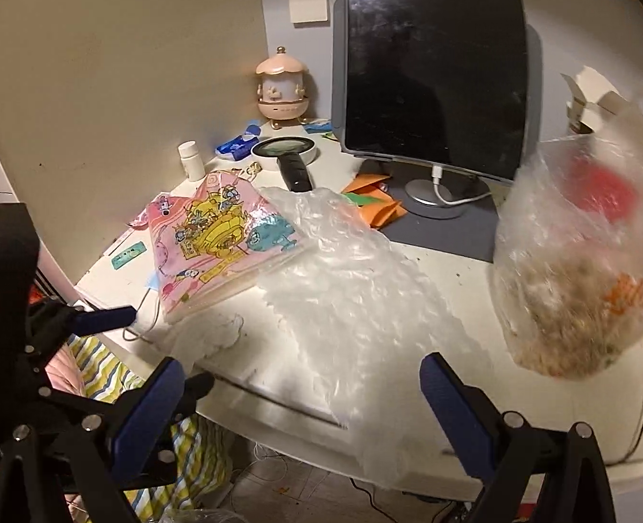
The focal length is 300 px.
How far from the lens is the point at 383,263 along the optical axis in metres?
0.27

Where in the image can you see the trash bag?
(585, 270)

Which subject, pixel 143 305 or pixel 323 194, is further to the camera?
pixel 323 194

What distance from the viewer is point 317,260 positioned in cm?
28.4

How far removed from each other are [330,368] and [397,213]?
20.5 cm

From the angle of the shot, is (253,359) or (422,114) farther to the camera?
(422,114)

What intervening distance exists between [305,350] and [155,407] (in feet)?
0.50

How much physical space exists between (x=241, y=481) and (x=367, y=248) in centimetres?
87.7

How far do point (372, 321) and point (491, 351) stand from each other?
10.9 centimetres

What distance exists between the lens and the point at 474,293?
0.26 metres

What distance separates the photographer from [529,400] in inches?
6.81

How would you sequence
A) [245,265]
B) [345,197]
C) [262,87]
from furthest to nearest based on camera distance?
[262,87] → [345,197] → [245,265]

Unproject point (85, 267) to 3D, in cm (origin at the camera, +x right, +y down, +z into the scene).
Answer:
(-30.7, 0.2, 29.1)

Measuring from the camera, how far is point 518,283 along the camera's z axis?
0.22m

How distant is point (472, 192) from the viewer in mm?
380

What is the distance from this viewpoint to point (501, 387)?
18.5 cm

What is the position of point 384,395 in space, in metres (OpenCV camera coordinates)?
(0.047, 0.095, 0.191)

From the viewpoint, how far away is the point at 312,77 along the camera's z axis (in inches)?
22.57
